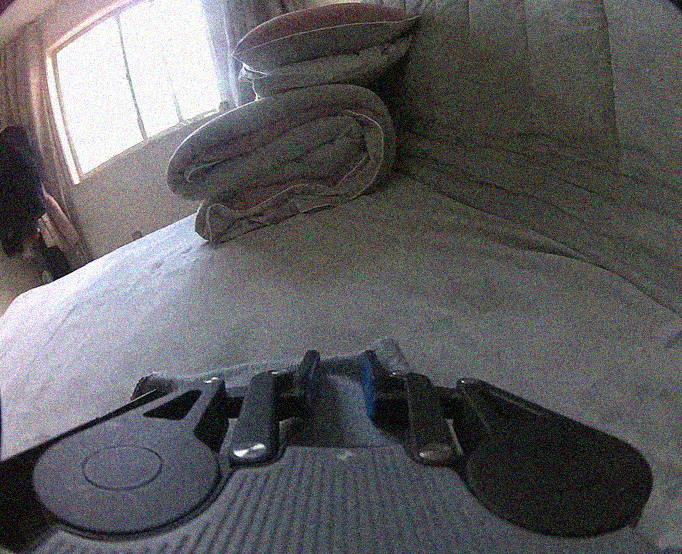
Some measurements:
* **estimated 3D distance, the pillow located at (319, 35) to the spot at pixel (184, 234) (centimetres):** 64.1
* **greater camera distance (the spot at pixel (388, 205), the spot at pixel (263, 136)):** spot at pixel (263, 136)
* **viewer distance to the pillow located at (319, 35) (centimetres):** 51.5
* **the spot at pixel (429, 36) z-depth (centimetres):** 49.4
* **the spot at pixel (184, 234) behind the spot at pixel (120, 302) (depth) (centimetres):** 30.7
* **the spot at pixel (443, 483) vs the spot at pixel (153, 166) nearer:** spot at pixel (443, 483)
